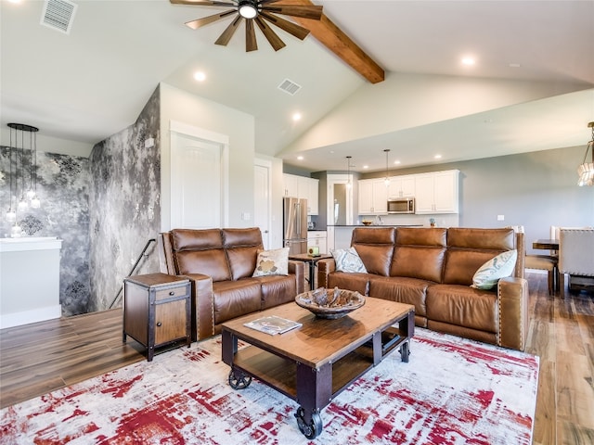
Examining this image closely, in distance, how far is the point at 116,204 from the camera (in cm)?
482

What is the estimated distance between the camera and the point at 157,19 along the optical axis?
3068 mm

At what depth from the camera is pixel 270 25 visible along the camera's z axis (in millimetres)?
3309

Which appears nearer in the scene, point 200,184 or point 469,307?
point 469,307

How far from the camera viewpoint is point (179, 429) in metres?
1.57

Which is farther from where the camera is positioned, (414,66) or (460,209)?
(460,209)

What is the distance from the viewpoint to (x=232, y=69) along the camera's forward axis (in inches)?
157

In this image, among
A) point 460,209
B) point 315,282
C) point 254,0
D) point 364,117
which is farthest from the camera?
point 460,209

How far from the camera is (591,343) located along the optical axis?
264 cm

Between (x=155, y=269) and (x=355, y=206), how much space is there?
5.67 meters

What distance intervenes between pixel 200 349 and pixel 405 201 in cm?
622

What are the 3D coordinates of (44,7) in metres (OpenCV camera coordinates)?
(-2.27, -1.93, 2.69)

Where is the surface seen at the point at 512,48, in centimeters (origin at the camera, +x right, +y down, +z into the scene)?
(219, -176, 303)

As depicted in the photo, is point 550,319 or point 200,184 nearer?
point 550,319

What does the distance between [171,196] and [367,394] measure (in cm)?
322

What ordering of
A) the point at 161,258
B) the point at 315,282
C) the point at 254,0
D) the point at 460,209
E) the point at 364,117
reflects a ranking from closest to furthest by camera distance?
1. the point at 254,0
2. the point at 161,258
3. the point at 315,282
4. the point at 364,117
5. the point at 460,209

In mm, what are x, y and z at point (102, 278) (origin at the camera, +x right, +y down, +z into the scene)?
(-3416, 987, 5254)

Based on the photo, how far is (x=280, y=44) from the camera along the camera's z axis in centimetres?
289

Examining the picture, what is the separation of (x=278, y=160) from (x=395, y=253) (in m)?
3.71

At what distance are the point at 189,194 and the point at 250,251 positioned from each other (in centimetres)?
124

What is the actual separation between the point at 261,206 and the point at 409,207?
3.70 metres

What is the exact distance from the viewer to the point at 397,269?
3602 millimetres

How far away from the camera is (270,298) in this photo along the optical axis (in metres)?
3.30
